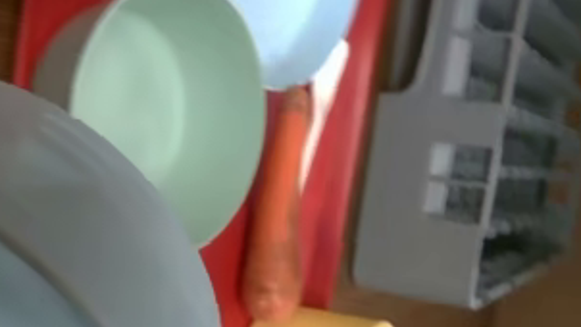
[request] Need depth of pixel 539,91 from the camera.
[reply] 84cm
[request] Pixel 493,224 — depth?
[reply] 57cm
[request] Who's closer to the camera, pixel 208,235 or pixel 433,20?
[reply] pixel 208,235
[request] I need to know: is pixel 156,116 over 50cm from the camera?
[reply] no
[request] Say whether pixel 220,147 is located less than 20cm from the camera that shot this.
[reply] no
